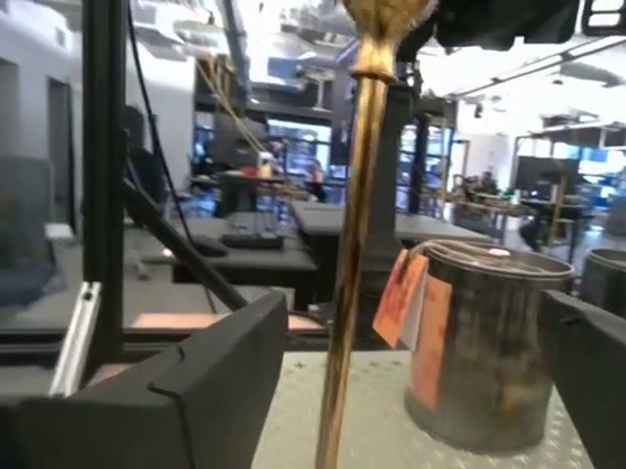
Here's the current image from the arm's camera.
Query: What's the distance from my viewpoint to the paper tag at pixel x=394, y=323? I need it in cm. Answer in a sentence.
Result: It's 23.0 cm away.
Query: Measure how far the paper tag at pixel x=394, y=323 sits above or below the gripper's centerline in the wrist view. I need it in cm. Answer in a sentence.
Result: I'd say 6.9 cm down.
